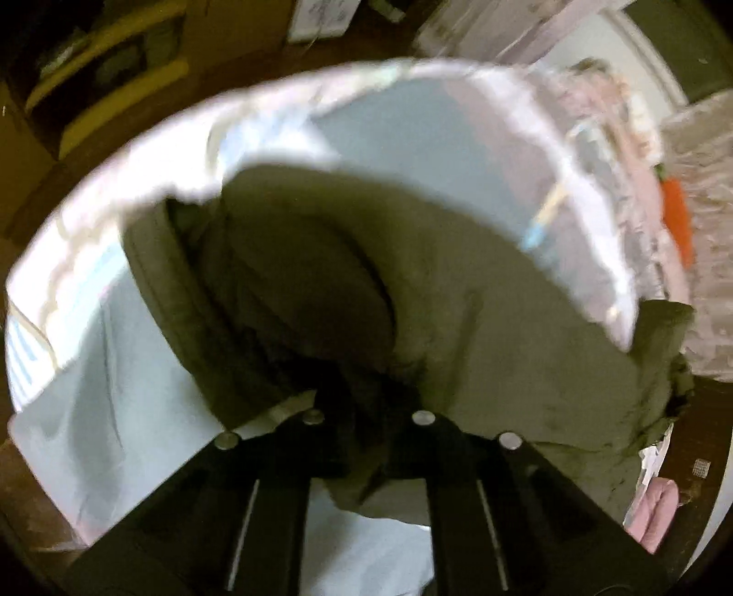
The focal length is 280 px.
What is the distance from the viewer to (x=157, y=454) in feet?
0.36

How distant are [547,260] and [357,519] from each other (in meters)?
0.29

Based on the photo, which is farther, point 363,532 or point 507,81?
point 507,81

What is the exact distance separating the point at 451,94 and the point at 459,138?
3.00 inches

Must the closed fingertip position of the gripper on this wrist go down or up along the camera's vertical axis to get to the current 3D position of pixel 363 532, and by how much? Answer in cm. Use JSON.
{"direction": "down", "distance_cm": 12.1}

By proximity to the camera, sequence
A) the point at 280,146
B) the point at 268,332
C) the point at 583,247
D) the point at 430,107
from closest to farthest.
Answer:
the point at 268,332 < the point at 280,146 < the point at 430,107 < the point at 583,247

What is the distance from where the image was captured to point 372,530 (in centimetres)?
13.6

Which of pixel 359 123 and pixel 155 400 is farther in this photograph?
pixel 359 123

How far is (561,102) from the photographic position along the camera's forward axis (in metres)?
0.44

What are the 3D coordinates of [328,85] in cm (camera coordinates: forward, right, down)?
(19.6, -3.4, -18.0)

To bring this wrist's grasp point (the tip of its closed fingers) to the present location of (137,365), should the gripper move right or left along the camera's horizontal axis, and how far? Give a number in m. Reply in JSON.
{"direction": "left", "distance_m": 0.130}

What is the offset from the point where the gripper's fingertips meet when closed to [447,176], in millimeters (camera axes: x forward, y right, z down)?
(88, 69, -133)

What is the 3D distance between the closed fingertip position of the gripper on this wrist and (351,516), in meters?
0.11

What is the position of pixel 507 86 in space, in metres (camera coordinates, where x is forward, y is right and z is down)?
(0.327, 0.232, -0.337)

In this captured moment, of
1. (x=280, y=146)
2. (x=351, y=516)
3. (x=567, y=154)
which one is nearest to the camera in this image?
(x=351, y=516)

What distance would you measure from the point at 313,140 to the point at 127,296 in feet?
0.52

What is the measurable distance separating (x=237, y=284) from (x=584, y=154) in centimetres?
64.6

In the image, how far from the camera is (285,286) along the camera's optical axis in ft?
0.37

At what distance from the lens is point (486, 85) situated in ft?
0.98

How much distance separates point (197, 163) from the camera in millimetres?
145

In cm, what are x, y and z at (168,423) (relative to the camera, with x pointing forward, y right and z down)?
(11.7, -11.2, 7.4)

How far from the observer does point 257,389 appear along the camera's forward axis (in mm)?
116

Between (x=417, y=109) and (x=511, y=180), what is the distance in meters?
0.12

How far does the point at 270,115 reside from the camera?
0.559ft

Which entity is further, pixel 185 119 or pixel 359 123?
pixel 359 123

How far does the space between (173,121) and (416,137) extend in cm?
19.8

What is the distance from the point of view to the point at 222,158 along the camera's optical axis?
0.15 meters
